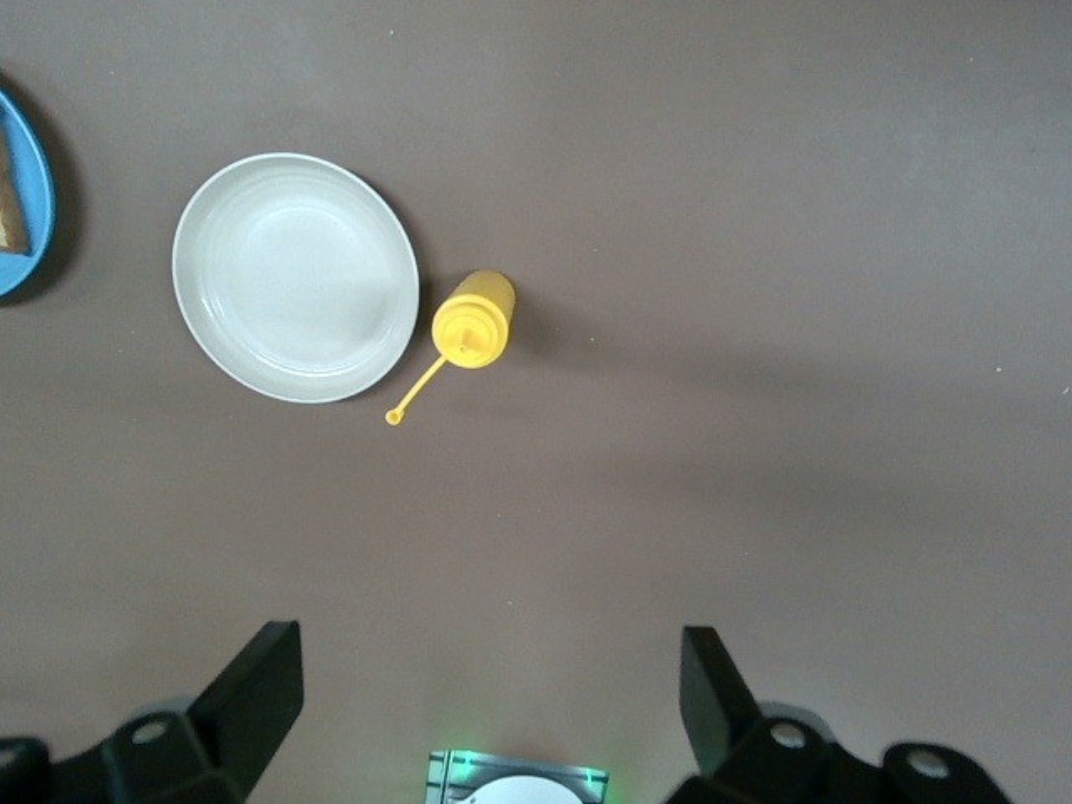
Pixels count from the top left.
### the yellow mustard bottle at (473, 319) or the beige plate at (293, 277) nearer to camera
the yellow mustard bottle

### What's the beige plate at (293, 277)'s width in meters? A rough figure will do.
0.20 m

